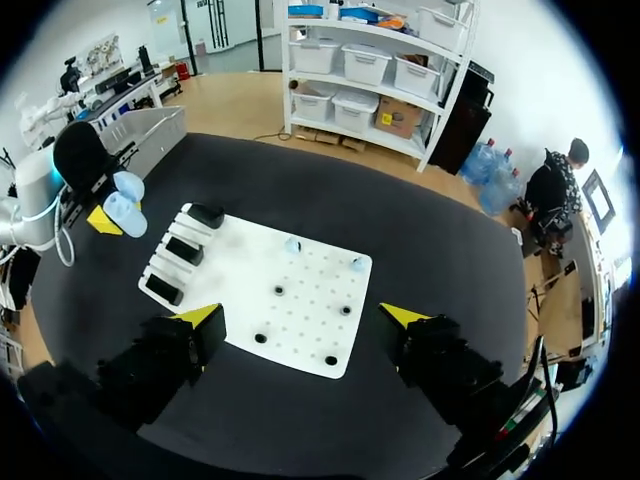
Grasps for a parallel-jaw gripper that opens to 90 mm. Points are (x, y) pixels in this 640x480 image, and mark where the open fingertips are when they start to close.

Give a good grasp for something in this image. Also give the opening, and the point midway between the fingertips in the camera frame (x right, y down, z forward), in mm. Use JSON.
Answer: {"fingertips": [[269, 248], [316, 257]], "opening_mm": 59, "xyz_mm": [-18, 24, 258]}

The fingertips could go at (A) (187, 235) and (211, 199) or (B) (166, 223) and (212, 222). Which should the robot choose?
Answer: A

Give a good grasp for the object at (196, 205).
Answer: [[199, 235], [217, 205]]

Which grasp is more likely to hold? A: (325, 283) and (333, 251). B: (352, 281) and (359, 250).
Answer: B

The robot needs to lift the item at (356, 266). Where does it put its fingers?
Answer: [[348, 260], [367, 272]]

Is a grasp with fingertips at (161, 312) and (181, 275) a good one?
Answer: Yes

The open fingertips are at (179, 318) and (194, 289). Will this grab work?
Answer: No

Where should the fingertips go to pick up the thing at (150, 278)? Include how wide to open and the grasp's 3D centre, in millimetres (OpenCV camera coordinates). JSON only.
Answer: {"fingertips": [[160, 306], [175, 277]], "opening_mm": 44, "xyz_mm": [-180, 76, 223]}

